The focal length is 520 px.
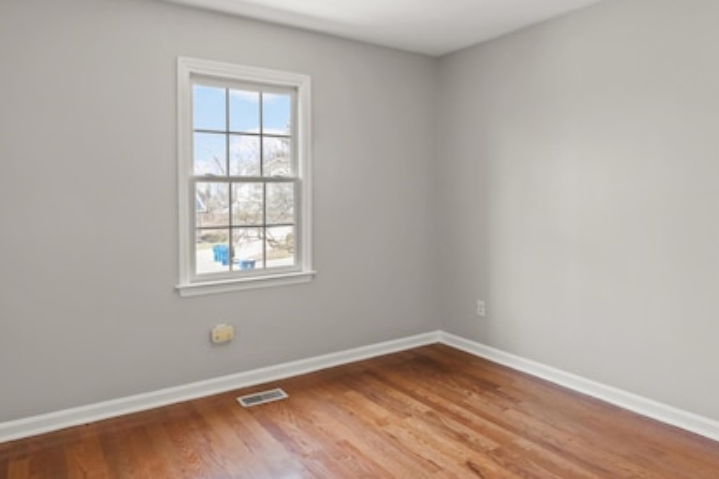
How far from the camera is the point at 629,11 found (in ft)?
9.95

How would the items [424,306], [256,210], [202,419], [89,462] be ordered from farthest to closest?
[424,306], [256,210], [202,419], [89,462]

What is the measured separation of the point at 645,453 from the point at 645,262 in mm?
1055

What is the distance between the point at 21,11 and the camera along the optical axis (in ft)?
9.13

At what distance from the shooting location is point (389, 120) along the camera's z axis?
427 centimetres

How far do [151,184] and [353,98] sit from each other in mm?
1668

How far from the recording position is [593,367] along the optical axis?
11.3 ft

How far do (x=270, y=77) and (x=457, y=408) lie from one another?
2519mm

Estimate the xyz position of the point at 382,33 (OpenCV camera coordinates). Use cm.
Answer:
(18, -158, 388)

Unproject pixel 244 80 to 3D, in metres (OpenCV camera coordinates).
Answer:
(-0.80, -1.11, 3.55)

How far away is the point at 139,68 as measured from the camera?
3.14 meters

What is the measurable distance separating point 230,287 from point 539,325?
7.17ft

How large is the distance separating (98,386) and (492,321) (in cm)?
277

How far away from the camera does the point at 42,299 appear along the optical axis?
9.72 feet

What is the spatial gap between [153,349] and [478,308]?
244 centimetres

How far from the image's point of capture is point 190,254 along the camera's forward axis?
343 centimetres

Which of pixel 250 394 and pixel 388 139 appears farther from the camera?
pixel 388 139

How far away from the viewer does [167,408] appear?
10.8 ft

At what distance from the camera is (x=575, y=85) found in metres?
3.39

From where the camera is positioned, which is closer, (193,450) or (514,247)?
(193,450)

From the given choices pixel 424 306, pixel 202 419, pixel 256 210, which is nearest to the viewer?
pixel 202 419

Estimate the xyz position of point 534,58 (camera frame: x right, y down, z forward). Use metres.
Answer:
(1.26, -1.31, 3.65)

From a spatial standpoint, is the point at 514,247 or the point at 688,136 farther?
the point at 514,247
